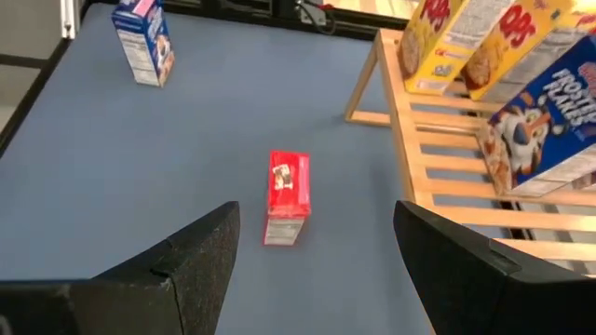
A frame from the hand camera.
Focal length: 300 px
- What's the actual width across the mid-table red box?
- 4.1 centimetres
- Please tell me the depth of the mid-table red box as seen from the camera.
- 29.4 centimetres
